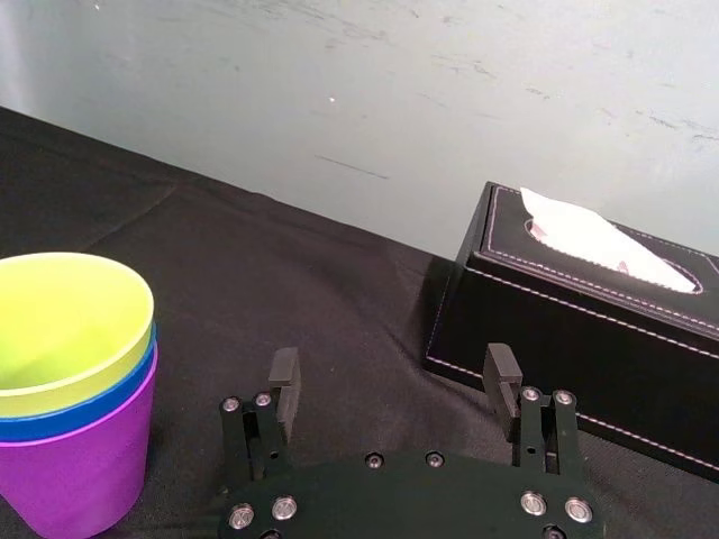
How far is the spot at (81, 327) from me, looking through this camera, in centimeters? Just the number.
17.1
Of the spot at (325, 113) and the spot at (114, 519), is the latter farther from the camera? Write 1 for yes and 0 for no.
0
Which is more close to camera, the spot at (147, 233) or the spot at (658, 101)?
spot at (147, 233)
What's the depth to the spot at (495, 523), in centimeters? Just the number.
10.9
Next, the distance between the spot at (325, 113) and the spot at (284, 16). Measure in centimeters. Just the number.
13.7
Depth of the spot at (284, 16) from the viewer, in centimeters? Just the number.
59.9
